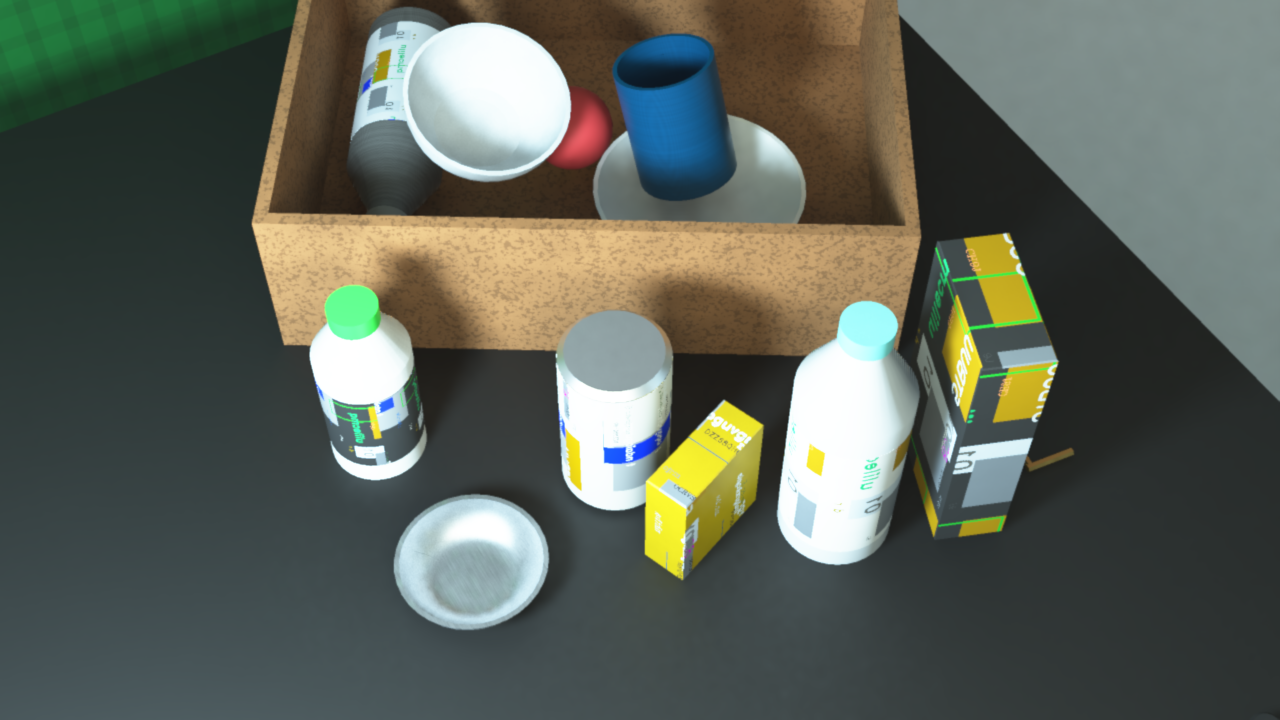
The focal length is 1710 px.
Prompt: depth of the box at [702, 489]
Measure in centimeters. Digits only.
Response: 95.7

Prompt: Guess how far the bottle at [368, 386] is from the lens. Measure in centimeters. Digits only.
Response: 98.1

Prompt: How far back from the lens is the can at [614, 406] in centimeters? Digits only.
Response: 95.1

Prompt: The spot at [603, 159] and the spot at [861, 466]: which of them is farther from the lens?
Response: spot at [603, 159]

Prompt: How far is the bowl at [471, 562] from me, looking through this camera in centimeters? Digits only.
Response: 101.7

